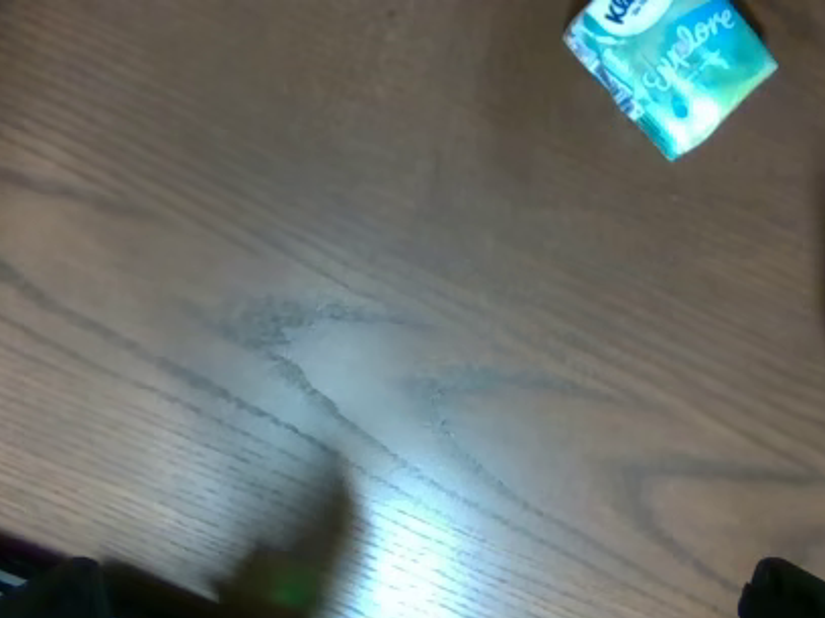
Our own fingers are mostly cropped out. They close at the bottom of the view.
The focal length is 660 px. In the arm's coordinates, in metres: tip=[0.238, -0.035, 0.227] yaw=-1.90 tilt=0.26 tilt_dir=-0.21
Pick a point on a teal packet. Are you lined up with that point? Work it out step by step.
Teal packet: at (678, 57)
Spot straight below the gripper: (429, 340)
Gap right in the picture ≈ 0.101 m
Gap up in the picture ≈ 0.125 m
Picture right, in the arm's axes = (cos(yaw), sin(yaw)) = (cos(-1.90), sin(-1.90)) = (-0.323, -0.946)
Picture up, in the arm's axes = (-sin(yaw), cos(yaw)) = (0.946, -0.323)
Move = gap right * picture right + gap up * picture up = 0.101 * (-0.323, -0.946) + 0.125 * (0.946, -0.323) = (0.086, -0.136) m
Goal = tip + move = (0.238, -0.035) + (0.086, -0.136) = (0.324, -0.171) m
Length of the move = sqrt(0.086^2 + (-0.136)^2) = 0.161 m
Lined up (within 0.02 m)? 0.161 >= 0.02, so no
